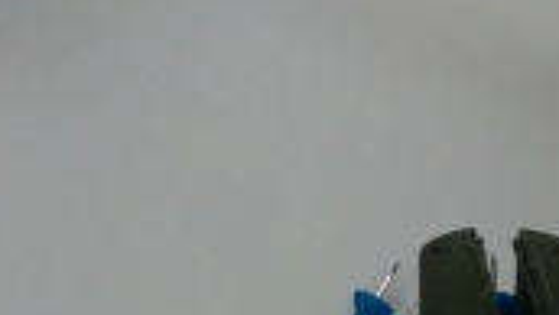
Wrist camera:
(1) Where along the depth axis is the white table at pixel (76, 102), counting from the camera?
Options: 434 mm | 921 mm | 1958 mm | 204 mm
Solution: 204 mm
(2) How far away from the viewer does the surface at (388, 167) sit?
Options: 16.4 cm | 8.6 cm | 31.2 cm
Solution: 16.4 cm
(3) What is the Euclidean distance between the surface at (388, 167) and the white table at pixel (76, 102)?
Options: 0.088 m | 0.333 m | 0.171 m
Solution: 0.088 m
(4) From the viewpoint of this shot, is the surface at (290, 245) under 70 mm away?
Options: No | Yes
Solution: No
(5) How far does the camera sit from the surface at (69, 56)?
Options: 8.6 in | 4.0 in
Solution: 8.6 in
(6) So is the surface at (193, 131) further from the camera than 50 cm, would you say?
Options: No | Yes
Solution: No
